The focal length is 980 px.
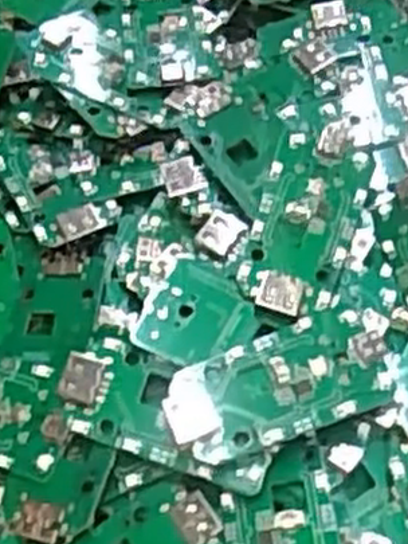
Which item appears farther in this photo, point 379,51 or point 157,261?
point 379,51

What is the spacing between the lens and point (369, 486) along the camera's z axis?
290mm

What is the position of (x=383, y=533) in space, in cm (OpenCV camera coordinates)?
(4.9, 7.1, 27.4)

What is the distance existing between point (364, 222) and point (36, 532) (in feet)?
0.44

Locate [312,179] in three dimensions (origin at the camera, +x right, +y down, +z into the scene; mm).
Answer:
(34, -30, 309)

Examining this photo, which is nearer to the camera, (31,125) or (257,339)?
(257,339)

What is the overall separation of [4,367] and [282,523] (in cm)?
9.6

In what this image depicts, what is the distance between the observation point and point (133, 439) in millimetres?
280

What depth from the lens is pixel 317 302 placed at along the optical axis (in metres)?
0.29

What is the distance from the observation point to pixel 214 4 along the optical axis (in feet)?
1.21

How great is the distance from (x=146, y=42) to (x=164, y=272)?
0.10 m

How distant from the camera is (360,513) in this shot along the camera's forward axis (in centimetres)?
28.4

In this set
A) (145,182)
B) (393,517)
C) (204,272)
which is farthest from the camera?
(145,182)

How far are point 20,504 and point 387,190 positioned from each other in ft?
0.48

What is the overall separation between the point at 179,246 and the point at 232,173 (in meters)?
0.03

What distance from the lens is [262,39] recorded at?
35.5 centimetres

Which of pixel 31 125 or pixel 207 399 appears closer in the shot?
pixel 207 399

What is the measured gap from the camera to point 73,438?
0.28 m

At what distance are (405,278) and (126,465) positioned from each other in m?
0.10

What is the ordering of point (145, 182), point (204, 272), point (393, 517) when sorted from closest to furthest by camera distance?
point (393, 517) < point (204, 272) < point (145, 182)

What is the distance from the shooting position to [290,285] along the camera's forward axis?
0.962 ft

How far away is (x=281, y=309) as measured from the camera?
0.953 feet

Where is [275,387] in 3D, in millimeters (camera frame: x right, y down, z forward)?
(20, 32, 280)
